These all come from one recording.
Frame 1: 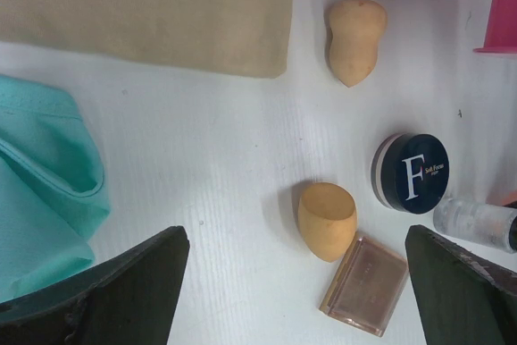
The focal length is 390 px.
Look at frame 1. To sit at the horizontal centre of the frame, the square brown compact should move left.
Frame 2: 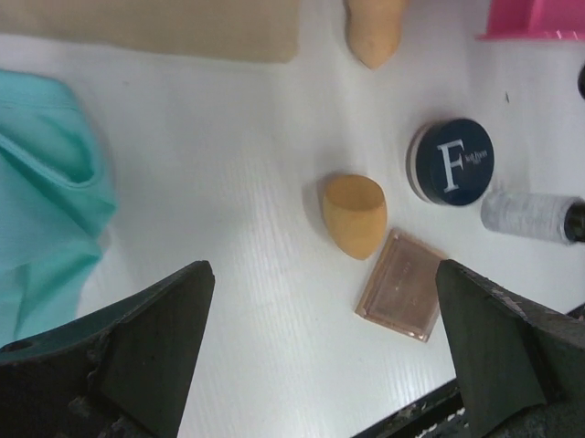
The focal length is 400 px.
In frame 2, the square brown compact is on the right.
